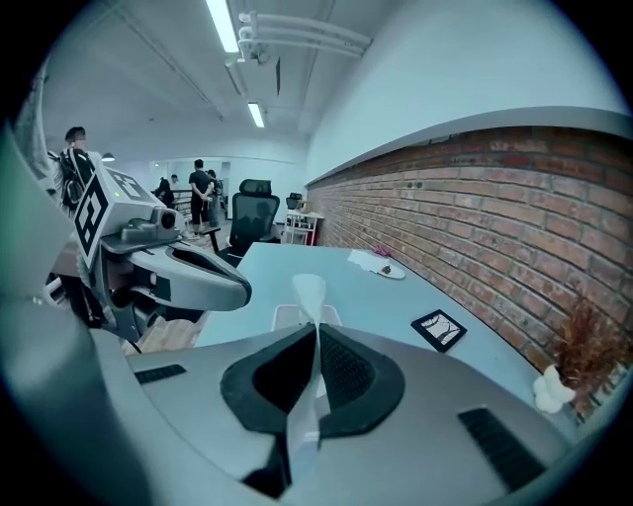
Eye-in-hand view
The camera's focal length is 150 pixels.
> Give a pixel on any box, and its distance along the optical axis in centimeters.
(285, 317), 25 centimetres
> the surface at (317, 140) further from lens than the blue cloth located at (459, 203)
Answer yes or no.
no blue cloth visible
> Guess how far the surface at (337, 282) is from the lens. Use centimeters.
51
